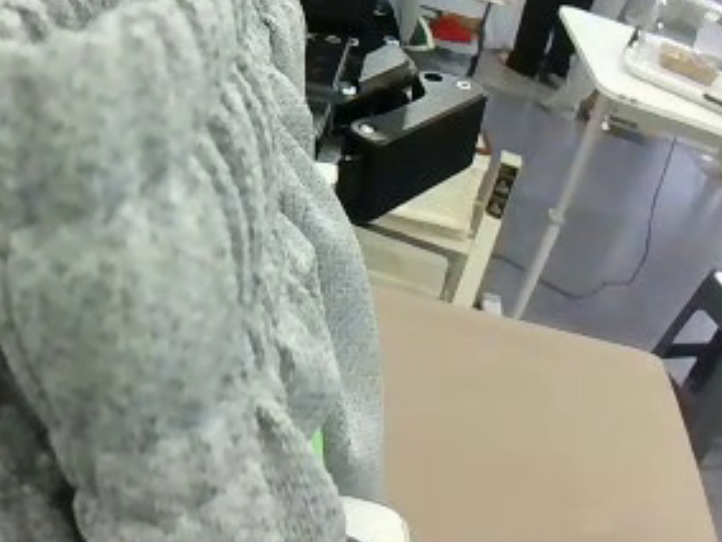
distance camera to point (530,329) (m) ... 0.93
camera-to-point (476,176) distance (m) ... 1.99
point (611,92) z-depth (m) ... 1.71
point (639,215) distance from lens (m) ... 3.44
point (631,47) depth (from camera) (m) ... 1.89
